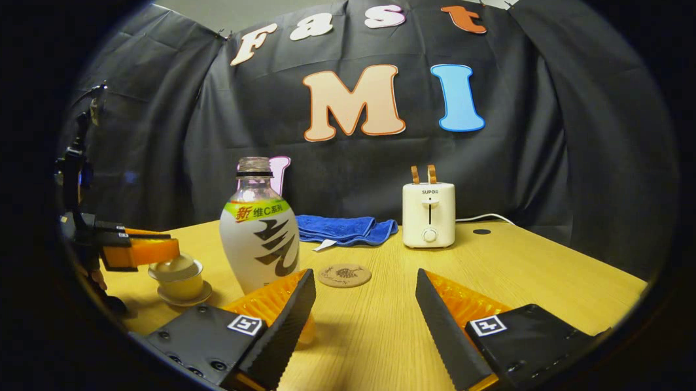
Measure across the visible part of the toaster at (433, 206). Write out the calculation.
Physical size ≈ 14.2 cm
Opposite edges: (401, 207), (455, 206)
Size in the image = sqrt((455 - 401)^2 + (207 - 206)^2) = 54 px
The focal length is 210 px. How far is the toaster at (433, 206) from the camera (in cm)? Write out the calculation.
Distance = focal length * physical size / size in the image = 210 * 14.2 / 54 = 55.2 cm
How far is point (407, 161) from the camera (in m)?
0.823
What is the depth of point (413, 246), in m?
0.506
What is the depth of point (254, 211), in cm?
13.5
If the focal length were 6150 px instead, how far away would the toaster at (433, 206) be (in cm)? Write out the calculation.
Distance = focal length * physical size / size in the image = 6150 * 14.2 / 54 = 1617.2 cm
